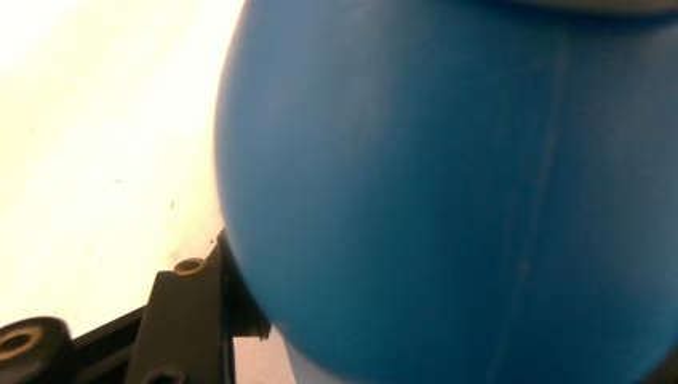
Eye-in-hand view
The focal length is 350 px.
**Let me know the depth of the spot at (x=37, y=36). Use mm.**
273 mm or so.

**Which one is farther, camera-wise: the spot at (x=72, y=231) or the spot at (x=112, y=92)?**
the spot at (x=112, y=92)

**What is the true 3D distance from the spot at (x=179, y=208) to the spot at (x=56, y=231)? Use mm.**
It comes to 66 mm.

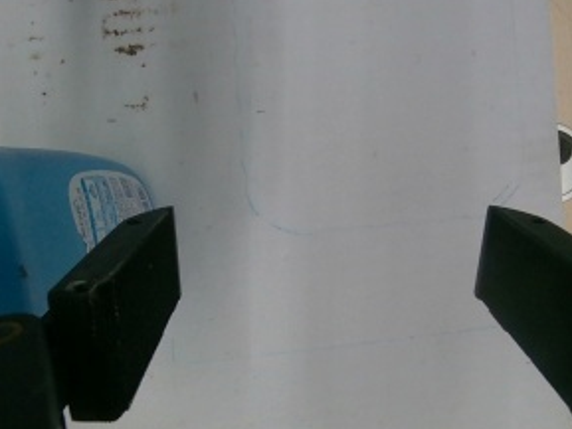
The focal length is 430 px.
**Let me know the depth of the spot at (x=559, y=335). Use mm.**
75 mm or so.

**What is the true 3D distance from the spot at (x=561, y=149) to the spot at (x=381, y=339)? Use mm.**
It comes to 181 mm.

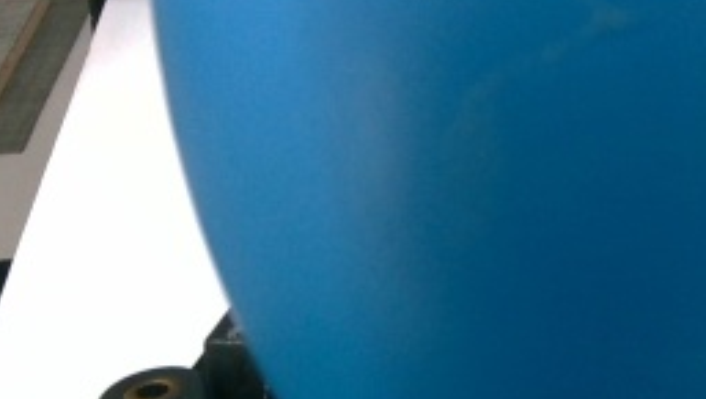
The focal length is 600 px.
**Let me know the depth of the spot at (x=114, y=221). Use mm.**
244 mm or so.

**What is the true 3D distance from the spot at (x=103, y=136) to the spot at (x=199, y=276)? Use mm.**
It comes to 94 mm.

